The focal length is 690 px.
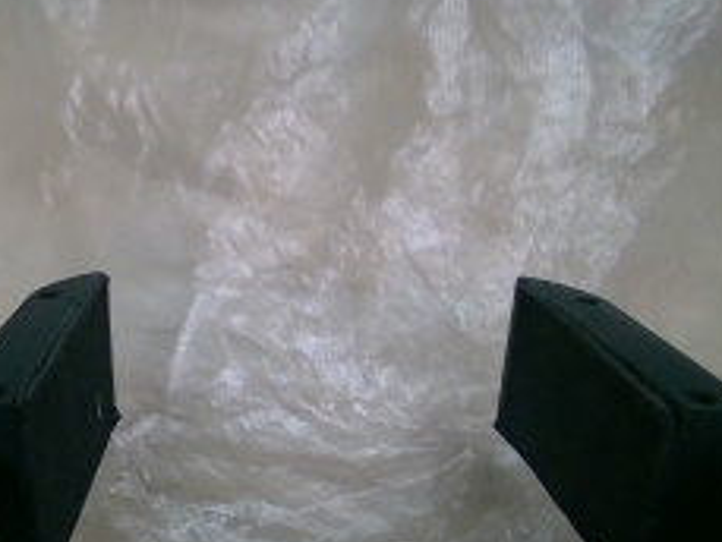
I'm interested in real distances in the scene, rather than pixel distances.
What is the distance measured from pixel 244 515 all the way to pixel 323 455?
0.055ft

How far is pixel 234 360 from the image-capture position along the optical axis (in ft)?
0.39

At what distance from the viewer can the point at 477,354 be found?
13.3 cm

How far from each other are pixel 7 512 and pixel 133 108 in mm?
104

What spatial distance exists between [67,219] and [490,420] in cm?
8.8

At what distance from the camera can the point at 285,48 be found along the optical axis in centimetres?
16.5

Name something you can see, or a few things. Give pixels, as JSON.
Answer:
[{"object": "crumpled clear plastic bag", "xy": [338, 168]}]

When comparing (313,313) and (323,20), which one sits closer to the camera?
(313,313)

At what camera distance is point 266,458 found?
11.6 cm

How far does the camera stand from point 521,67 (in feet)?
0.56

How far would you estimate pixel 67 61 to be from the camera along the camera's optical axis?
0.15 metres

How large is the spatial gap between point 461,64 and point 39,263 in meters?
0.11

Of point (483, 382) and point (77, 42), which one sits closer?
point (483, 382)

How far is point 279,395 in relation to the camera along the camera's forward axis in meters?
0.12

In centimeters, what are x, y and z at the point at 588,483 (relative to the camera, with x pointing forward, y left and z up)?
(8.5, -2.6, -2.5)

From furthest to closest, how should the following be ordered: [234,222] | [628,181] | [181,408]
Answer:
[628,181], [234,222], [181,408]

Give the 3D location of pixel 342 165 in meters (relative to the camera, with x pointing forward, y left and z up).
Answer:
(0.146, 0.004, 0.022)

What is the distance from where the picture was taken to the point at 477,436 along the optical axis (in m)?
0.11
